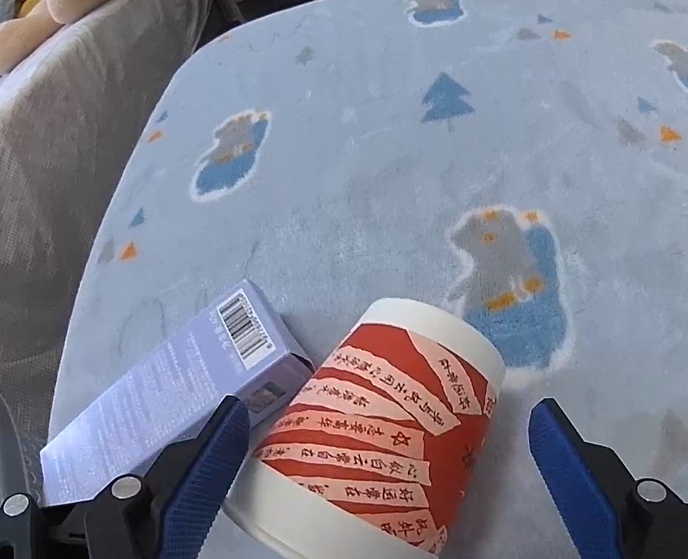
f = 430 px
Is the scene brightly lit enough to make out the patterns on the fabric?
Yes, the light is soft and even enough to show the fabric's patterns clearly.
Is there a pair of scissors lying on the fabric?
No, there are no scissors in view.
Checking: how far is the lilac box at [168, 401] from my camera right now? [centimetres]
In this image, the depth of the lilac box at [168, 401] is roughly 15.6 cm.
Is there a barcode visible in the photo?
Yes, on the box.
